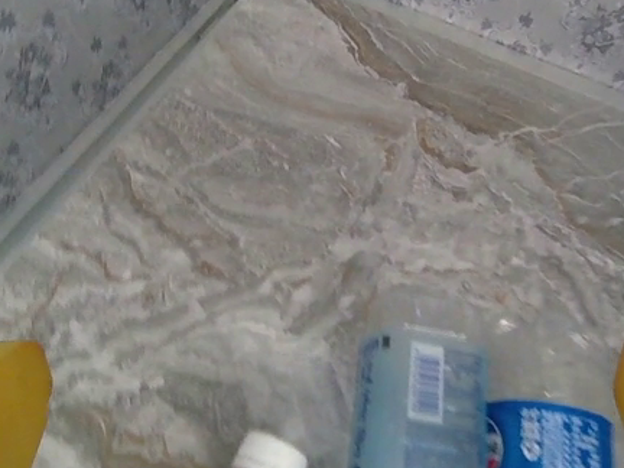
The alignment correction needed for the bottle at pixel (419, 406) in the end effector's frame is 0.039 meters to the right and 0.125 meters down.
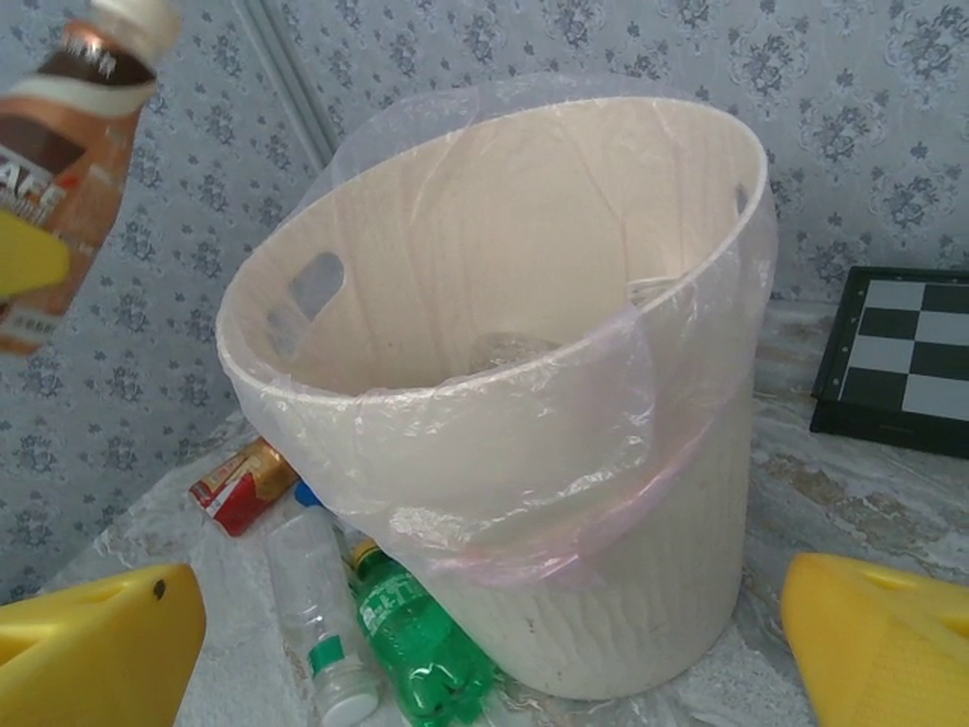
The alignment correction needed for the green bottle at pixel (442, 677) in the end effector's frame is 0.028 meters to the left and 0.261 meters down.
